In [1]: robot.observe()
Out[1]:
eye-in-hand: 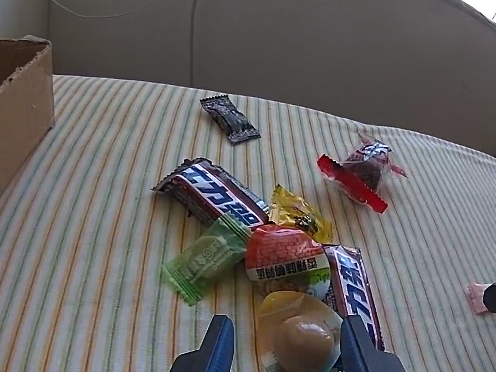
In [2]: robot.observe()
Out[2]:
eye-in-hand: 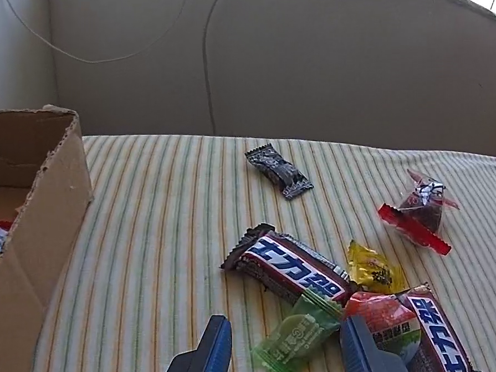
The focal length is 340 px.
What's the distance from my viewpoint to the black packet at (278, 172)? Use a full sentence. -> The distance between the lens and the black packet at (278, 172) is 9.7 inches.
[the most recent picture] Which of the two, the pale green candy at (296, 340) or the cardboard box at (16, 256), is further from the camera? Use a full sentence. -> Comparing the cardboard box at (16, 256) and the pale green candy at (296, 340), the more distant object is the pale green candy.
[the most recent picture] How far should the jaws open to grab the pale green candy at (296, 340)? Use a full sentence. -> The pale green candy at (296, 340) is roughly 0.8 inches across.
